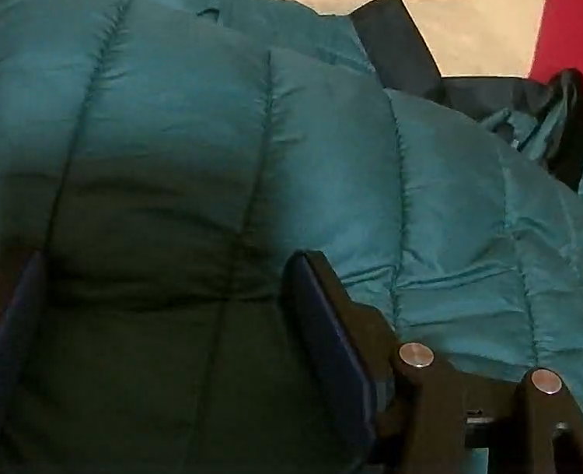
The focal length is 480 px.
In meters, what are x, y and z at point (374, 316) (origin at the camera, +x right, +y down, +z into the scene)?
(0.017, 0.016, 0.098)

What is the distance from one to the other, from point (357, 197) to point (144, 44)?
7.0 cm

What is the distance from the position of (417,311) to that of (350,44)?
138 mm

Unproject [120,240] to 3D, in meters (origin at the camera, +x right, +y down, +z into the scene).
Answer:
(-0.038, 0.001, 0.103)

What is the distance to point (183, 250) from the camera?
0.354 feet

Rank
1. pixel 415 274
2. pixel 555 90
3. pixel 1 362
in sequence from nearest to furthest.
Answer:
pixel 1 362
pixel 415 274
pixel 555 90

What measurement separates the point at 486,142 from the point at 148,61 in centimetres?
12.1

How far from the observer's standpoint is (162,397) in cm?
9.7

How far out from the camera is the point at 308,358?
11.1cm

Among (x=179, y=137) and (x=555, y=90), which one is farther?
(x=555, y=90)

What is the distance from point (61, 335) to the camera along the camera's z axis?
0.10 metres

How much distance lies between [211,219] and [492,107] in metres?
0.21

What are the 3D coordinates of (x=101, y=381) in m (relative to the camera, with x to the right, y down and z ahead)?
(-0.038, 0.032, 0.094)

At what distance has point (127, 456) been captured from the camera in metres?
0.09

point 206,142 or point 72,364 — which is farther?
point 206,142

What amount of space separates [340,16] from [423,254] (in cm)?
14.0

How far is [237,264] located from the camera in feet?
0.37

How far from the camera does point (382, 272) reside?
0.13 m

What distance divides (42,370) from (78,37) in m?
0.09

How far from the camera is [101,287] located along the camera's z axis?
101 millimetres

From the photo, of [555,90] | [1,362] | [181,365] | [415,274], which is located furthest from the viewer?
[555,90]

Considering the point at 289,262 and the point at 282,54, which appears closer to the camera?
the point at 289,262

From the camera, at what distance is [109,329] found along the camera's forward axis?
0.10 m
